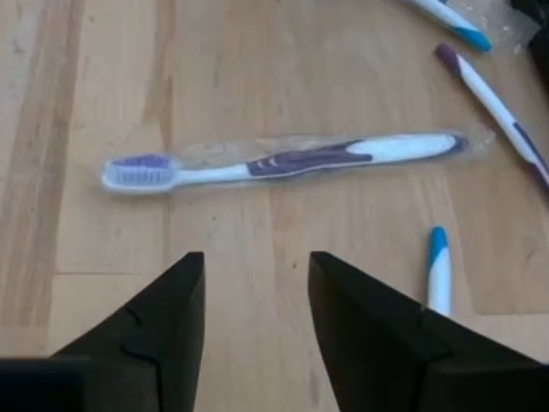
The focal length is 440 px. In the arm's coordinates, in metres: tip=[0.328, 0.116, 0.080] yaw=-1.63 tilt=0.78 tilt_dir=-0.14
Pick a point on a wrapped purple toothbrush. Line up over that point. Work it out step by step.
Wrapped purple toothbrush: pixel (280, 161)
Spot straight below the gripper: (223, 317)
Offset right in the picture ≈ 0.027 m
Offset up in the picture ≈ 0.072 m
Picture right, in the arm's axes = (cos(yaw), sin(yaw)) = (cos(-1.63), sin(-1.63)) = (-0.059, -0.998)
Picture up, in the arm's axes = (-sin(yaw), cos(yaw)) = (0.998, -0.059)
Move = offset right * picture right + offset up * picture up = 0.027 * (-0.059, -0.998) + 0.072 * (0.998, -0.059) = (0.070, -0.031) m
Goal = tip + move = (0.328, 0.116) + (0.070, -0.031) = (0.398, 0.085) m
Distance to move = sqrt(0.070^2 + (-0.031)^2) = 0.077 m
Already lined up (within 0.02 m)? 0.077 >= 0.02, so no
